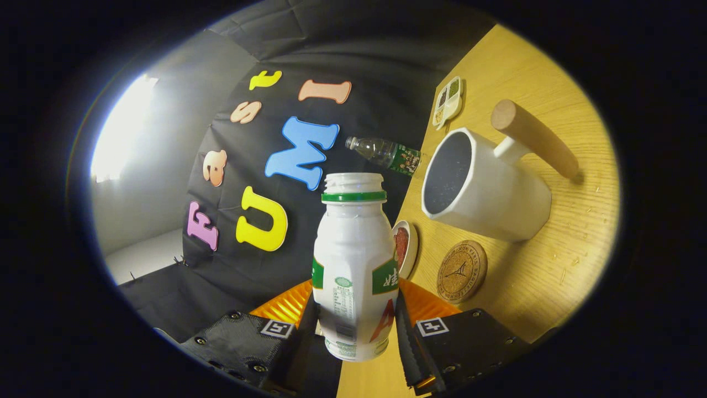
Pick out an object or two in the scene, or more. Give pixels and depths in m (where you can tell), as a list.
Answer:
- white wooden-handled cup [480,188]: 0.078 m
- bench [552,276]

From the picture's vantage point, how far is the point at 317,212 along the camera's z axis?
77.6 centimetres

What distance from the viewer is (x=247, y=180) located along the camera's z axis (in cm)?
79.4

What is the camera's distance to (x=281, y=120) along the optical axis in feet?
2.503

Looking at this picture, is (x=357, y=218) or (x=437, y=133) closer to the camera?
(x=357, y=218)

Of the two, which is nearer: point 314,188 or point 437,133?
point 437,133

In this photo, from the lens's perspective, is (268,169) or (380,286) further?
(268,169)

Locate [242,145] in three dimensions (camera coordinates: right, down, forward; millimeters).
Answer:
(-635, -380, 787)

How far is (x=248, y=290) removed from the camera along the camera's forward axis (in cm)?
76.3

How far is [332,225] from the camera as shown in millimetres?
99

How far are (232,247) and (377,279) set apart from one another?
1.018m

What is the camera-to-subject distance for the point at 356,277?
90 millimetres

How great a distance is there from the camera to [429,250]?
0.908 feet

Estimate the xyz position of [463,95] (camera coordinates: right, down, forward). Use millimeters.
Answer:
(238, -286, 282)

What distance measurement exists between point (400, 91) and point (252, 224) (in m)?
1.057

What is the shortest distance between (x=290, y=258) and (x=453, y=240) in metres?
0.759

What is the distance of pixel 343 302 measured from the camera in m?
0.092

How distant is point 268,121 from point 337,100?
379 mm
